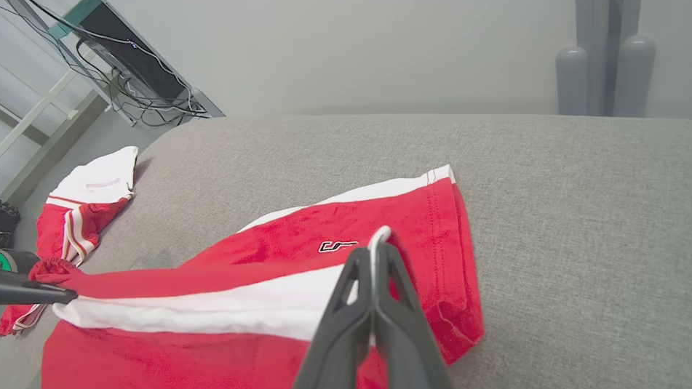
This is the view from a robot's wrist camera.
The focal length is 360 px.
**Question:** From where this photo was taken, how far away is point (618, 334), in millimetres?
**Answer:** 177 millimetres

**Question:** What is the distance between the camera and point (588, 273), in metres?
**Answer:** 0.204 metres

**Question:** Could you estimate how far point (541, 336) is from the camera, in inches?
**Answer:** 7.5 inches

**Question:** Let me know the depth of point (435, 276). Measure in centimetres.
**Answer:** 21.7 centimetres

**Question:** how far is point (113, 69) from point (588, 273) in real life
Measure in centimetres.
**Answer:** 185.3 centimetres

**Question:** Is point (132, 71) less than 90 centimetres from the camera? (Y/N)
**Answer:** N

